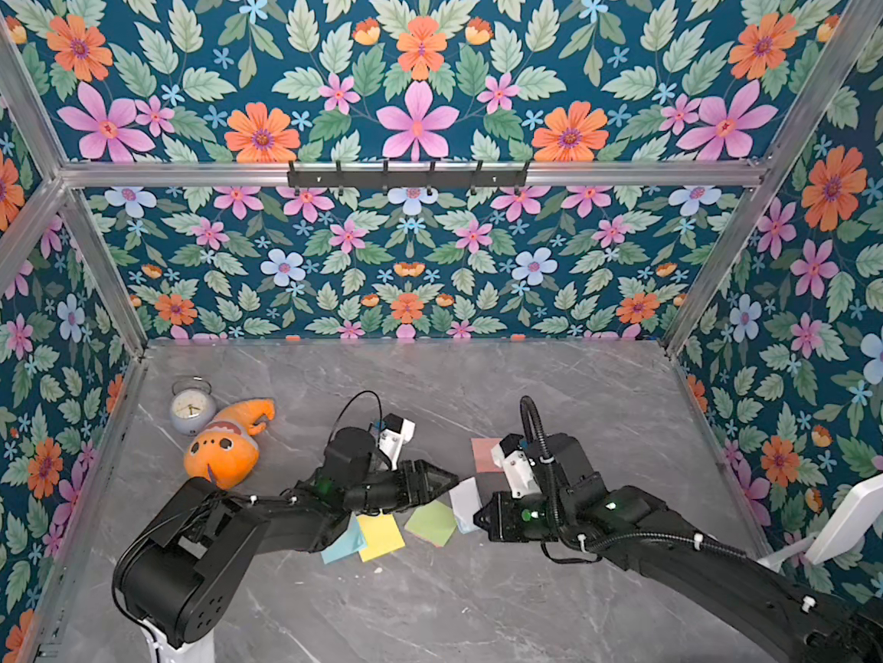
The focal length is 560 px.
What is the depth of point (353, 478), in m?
0.76
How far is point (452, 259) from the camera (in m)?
1.11
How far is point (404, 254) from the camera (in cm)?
110.0
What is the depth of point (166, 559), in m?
0.51
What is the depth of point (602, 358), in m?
1.21
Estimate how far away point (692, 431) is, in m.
1.09
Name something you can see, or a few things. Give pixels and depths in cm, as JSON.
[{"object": "small white alarm clock", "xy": [194, 408], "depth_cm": 106.4}]
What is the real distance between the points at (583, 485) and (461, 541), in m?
0.33
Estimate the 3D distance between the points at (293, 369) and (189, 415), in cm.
23.8
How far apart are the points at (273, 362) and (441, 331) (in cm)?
37.4
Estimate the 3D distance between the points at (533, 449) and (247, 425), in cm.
56.4
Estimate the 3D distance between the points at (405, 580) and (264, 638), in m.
0.23
